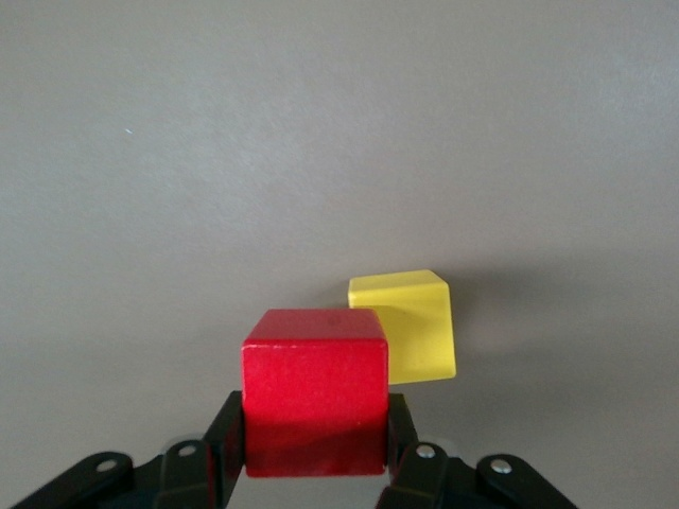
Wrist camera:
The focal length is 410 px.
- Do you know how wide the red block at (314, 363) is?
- 4.9 centimetres
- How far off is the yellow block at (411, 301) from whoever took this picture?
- 20.4 centimetres
